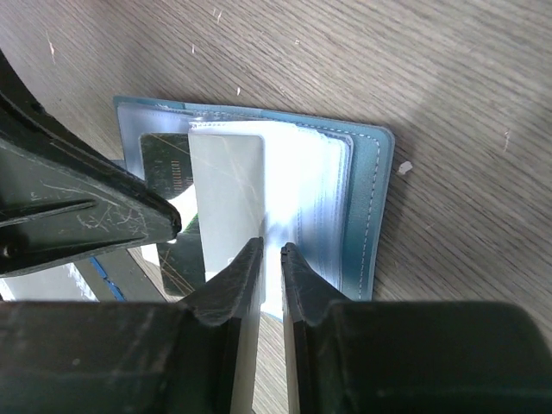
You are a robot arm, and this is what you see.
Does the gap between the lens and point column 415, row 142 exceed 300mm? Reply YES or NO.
NO
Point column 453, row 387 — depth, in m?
~0.030m
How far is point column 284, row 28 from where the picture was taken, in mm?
~127mm
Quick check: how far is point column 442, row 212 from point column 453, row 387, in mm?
~90mm
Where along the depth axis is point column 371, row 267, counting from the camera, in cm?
~12.7cm
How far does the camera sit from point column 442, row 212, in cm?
~11.0cm
